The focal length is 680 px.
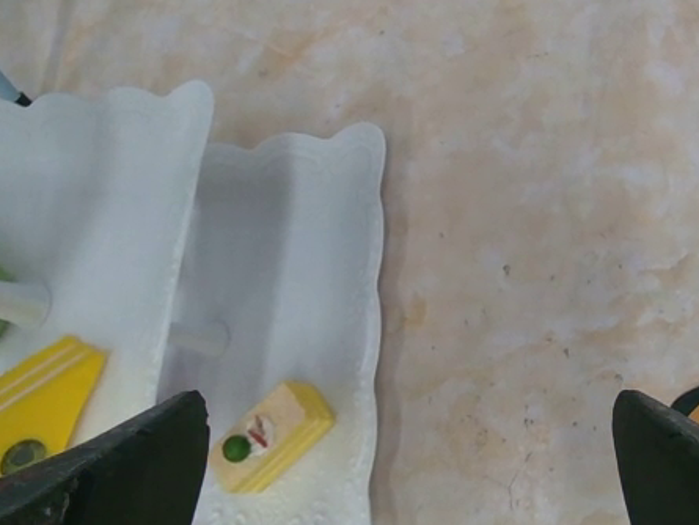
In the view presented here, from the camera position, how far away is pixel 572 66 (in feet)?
1.255

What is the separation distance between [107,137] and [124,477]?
245mm

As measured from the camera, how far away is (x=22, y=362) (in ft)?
0.984

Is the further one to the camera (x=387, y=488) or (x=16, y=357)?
(x=387, y=488)

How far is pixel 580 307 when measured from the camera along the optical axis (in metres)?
0.345

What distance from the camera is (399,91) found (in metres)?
0.428

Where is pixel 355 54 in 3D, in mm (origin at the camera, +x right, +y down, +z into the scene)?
(6, -134, 451)

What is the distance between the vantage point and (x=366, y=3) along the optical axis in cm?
45.7

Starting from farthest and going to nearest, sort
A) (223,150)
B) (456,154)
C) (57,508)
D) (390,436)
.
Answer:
(223,150)
(456,154)
(390,436)
(57,508)

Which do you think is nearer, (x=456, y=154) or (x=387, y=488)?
(x=387, y=488)

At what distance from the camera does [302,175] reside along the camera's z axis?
1.419 ft

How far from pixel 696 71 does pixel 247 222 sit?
0.279m

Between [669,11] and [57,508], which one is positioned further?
[669,11]

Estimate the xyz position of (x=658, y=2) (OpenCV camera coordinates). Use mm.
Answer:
(173, -145, 370)

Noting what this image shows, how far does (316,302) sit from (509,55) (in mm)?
186

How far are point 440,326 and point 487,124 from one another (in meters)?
0.121

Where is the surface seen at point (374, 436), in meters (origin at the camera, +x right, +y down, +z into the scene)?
(0.014, 0.092, 0.356)

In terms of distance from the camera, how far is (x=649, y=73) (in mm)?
362

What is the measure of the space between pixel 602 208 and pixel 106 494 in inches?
12.26

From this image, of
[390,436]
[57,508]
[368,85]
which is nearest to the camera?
[57,508]

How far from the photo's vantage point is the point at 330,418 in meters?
0.376

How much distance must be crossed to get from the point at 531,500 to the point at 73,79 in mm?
461

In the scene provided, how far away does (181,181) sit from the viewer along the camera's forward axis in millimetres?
288
